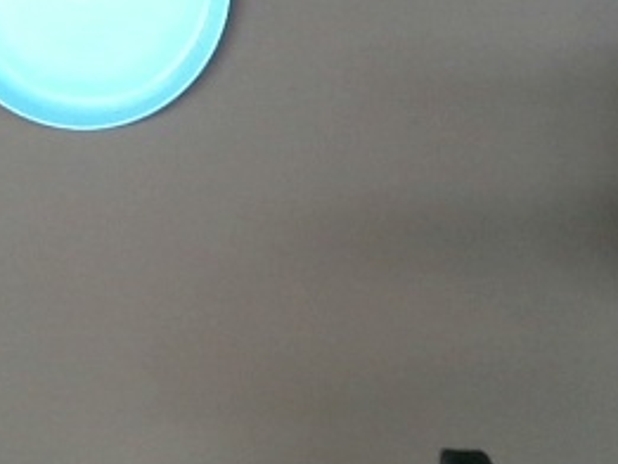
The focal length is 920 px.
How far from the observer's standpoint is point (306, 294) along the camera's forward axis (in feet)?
2.05

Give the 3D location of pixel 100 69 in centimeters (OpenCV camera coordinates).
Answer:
(-13.3, -10.3, 56.9)

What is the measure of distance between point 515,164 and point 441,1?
117 mm

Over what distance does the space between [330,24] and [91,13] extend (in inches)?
5.95

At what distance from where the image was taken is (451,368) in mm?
645

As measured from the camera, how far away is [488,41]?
0.59 m

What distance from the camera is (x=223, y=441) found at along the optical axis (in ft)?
2.13

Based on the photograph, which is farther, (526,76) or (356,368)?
(356,368)

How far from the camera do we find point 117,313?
0.62m

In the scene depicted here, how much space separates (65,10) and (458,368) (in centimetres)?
35.3

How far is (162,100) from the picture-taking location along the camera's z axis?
0.57 meters

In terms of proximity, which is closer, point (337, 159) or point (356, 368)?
point (337, 159)

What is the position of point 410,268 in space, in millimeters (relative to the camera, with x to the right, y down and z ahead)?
(67, 23, 624)

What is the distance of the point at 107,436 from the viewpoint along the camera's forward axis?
64.3 cm

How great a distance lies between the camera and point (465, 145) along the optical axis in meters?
0.60

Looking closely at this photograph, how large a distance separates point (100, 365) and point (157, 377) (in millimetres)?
40

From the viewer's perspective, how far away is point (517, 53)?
59.0 centimetres

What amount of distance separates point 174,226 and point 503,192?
217 millimetres

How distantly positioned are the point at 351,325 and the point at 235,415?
102mm

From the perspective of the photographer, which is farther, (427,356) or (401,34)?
(427,356)

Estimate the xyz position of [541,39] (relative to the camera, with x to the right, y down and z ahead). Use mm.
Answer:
(146, -123, 588)
